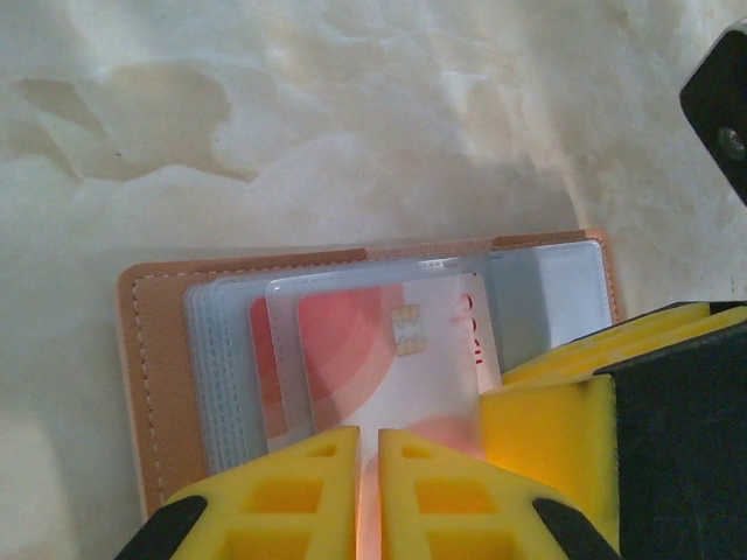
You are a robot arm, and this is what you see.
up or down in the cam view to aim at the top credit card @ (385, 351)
Up.
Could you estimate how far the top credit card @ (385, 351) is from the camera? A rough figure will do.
10 cm.
